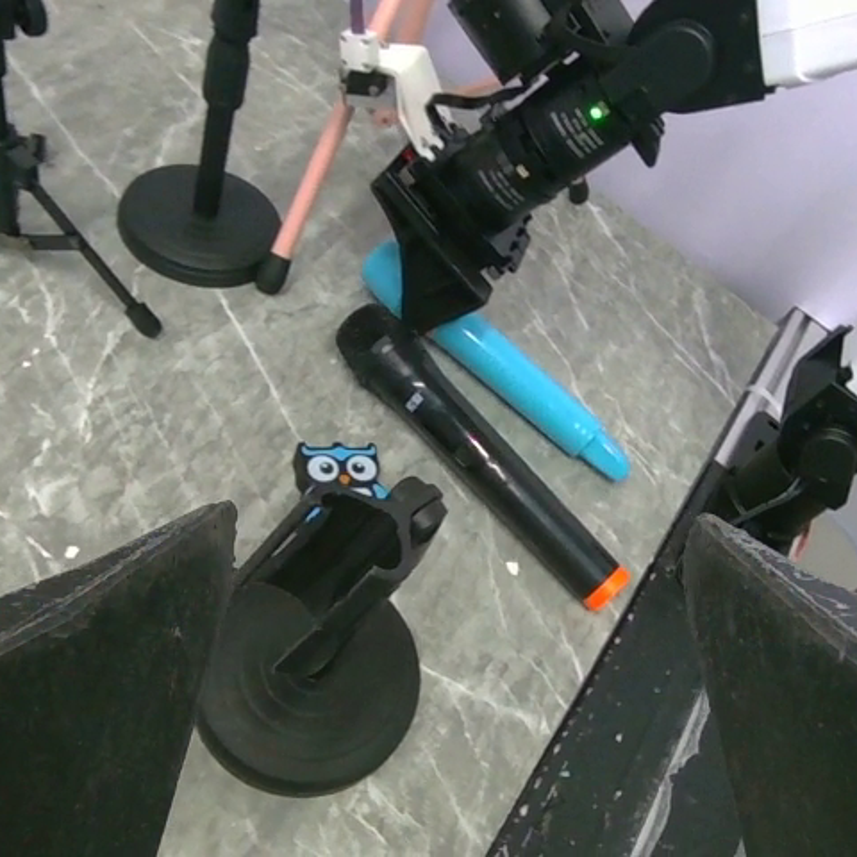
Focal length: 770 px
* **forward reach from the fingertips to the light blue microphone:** 31 cm.
